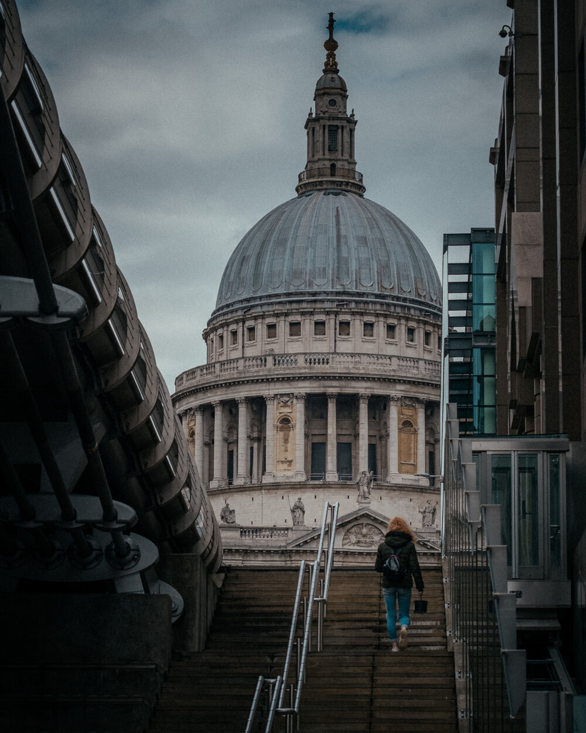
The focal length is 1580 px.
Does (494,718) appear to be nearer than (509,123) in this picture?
Yes

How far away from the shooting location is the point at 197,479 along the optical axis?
27.5 metres

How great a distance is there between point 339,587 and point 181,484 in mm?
3107

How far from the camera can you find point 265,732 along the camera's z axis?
1734 cm

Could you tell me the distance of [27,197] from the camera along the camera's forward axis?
1388cm

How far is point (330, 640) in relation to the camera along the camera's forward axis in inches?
915

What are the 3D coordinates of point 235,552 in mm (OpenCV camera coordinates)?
(-2897, 9435, 79875)

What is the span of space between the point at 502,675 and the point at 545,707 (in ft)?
2.22

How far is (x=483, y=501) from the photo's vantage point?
23.3m

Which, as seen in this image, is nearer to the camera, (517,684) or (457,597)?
(517,684)

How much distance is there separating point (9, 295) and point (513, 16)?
2064 centimetres

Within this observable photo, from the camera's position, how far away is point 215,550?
93.8ft

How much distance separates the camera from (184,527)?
1021 inches

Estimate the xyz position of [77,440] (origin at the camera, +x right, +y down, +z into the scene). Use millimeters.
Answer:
(-2922, 1003, 21312)

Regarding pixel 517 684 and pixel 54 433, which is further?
pixel 54 433

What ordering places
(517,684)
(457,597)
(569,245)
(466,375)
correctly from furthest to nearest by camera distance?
1. (466,375)
2. (569,245)
3. (457,597)
4. (517,684)

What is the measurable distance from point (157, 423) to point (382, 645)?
15.3ft

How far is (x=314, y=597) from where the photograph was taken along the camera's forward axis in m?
22.9

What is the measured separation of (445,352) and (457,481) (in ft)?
145

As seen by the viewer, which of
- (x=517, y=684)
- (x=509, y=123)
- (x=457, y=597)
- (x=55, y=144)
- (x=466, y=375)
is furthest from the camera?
(x=466, y=375)

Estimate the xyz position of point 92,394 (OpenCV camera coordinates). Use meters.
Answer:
(-2.70, 0.38, 21.23)

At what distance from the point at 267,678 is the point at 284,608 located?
18.8 feet

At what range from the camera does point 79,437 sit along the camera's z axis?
69.9 ft
